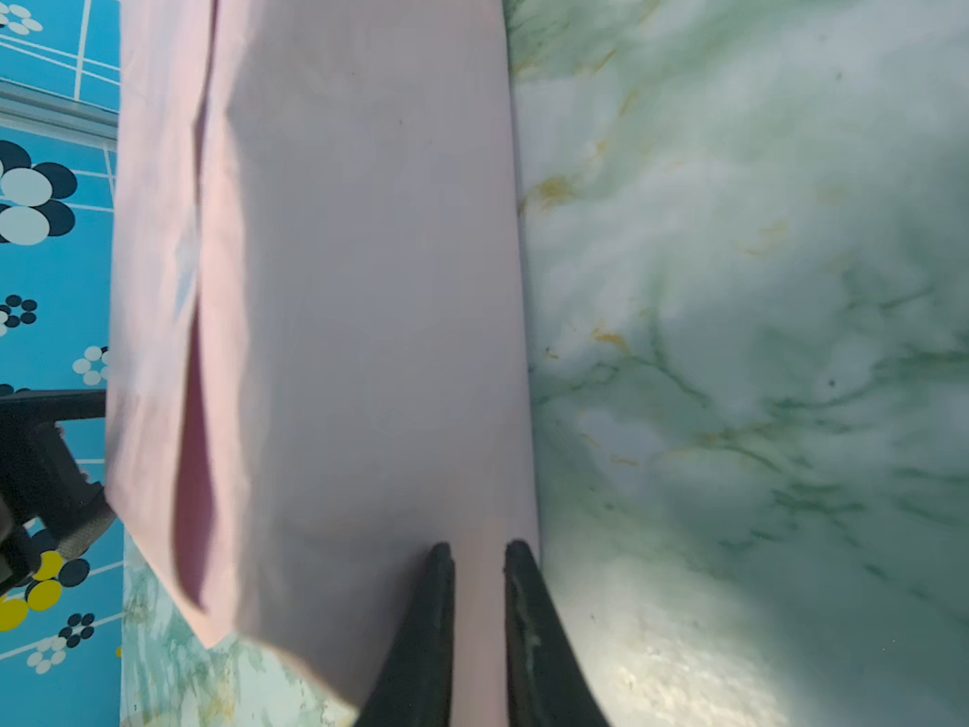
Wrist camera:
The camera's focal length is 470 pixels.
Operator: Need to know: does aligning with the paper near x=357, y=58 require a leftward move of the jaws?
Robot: yes
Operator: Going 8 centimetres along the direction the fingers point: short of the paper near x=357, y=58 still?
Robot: no
